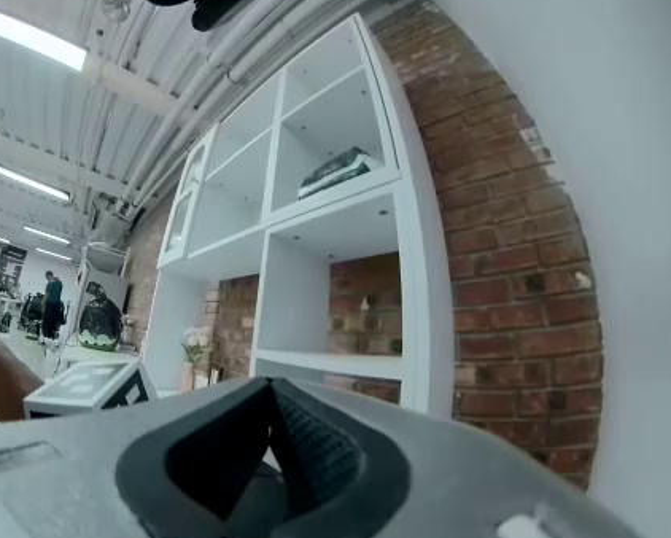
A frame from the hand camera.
Query: How far does the spot at pixel 245,276 lie from the point of view of this shot in m? Tell me briefly.
Result: 0.998 m, roughly.
Query: Work out how far the spot at pixel 147,121 is from the camera's viewpoint. In m, please. Tell me briefly.
Result: Looks like 1.639 m.
Query: Determine whether the spot at pixel 210,163 or the shelves at pixel 312,265 is closer to the camera. Tell me briefly.
Result: the shelves at pixel 312,265
Query: Is the camera closer to the spot at pixel 458,330 than to the spot at pixel 164,142?
Result: yes
Query: distance from camera to the spot at pixel 339,89 in m? Tell me briefly.
Result: Estimated at 0.500 m.
Query: What's the as-the-crow-flies distance from the spot at pixel 380,307 to the spot at pixel 210,163 in m? Tell me briefly.
Result: roughly 0.826 m
Query: What depth does the camera see the spot at pixel 380,307 at in m? Tell me briefly.
Result: It's about 0.646 m away.
